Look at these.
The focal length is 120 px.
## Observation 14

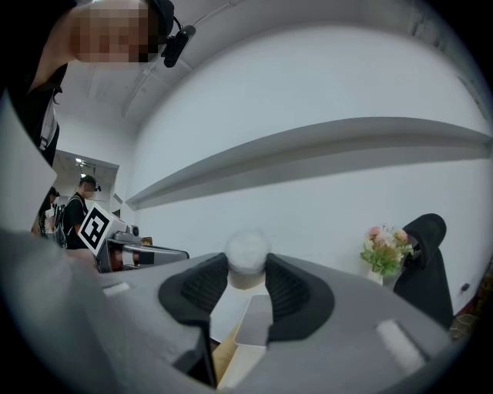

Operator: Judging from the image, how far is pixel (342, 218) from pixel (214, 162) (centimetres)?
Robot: about 71.1 cm
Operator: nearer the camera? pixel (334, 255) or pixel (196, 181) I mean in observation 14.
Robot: pixel (334, 255)
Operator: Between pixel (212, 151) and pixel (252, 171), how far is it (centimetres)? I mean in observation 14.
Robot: about 24.3 cm
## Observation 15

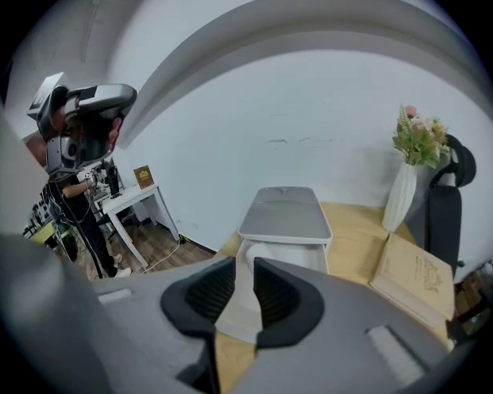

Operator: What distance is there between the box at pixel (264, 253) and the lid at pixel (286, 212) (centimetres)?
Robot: about 12.9 cm
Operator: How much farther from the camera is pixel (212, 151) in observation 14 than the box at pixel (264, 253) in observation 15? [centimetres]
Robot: 34.6 cm
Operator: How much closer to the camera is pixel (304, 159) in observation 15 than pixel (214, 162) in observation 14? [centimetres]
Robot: 20.8 cm
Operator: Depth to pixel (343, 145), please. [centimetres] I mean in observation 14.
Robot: about 45.1 cm
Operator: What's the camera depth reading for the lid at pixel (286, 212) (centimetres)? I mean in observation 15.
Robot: about 30.8 cm
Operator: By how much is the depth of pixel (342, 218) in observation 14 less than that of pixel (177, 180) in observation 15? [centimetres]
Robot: 48.3 cm
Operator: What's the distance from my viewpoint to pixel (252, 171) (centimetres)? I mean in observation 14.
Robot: about 65.3 cm
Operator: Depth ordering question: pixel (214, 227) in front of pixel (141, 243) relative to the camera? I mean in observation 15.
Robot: yes
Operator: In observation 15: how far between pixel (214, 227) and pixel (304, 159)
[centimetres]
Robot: about 79.7 cm
